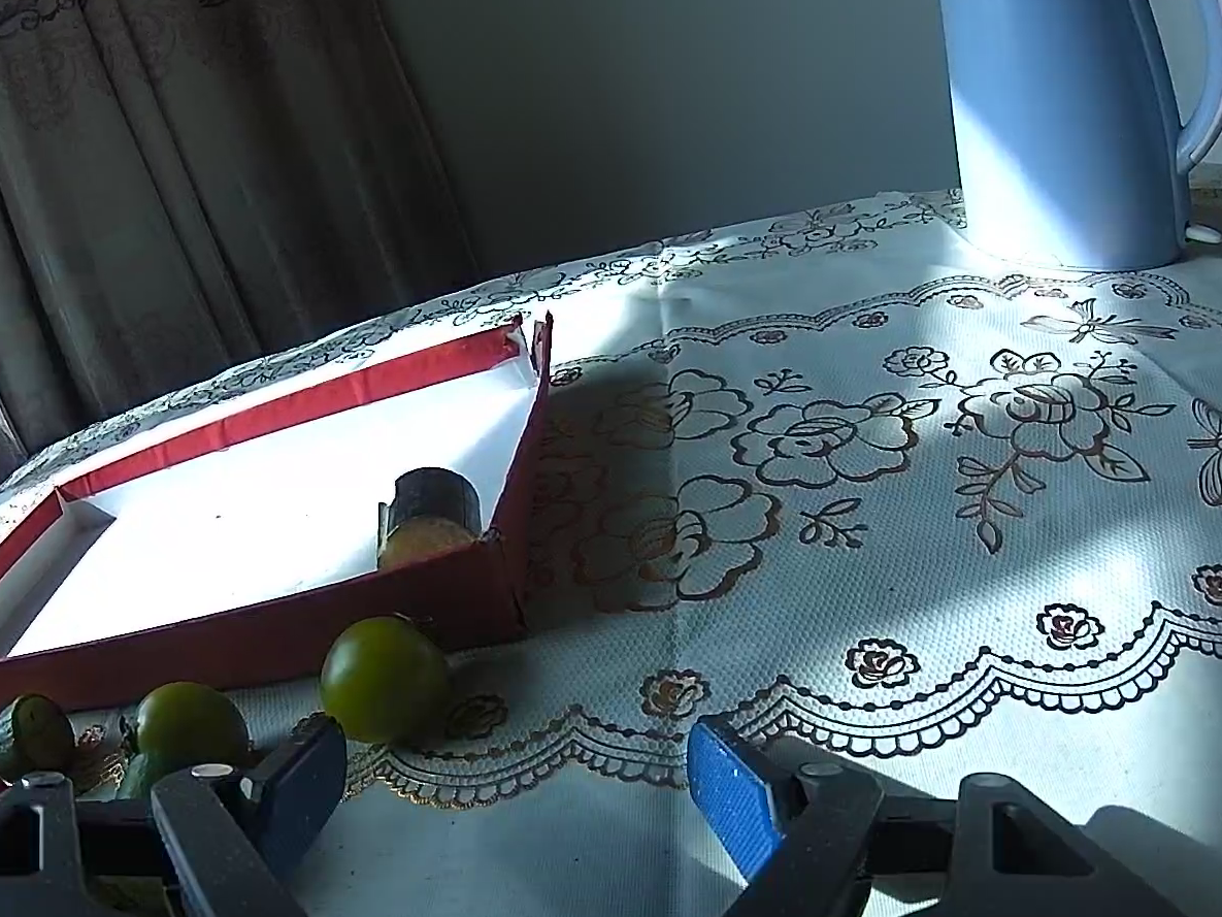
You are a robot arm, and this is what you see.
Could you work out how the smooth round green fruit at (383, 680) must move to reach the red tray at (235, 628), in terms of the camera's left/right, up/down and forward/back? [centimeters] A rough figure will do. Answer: Left 5 cm, then up 1 cm, then forward 4 cm.
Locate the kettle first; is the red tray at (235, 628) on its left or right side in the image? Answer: Left.
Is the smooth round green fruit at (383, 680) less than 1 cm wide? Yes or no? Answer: No.
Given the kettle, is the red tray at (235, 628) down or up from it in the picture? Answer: Down.
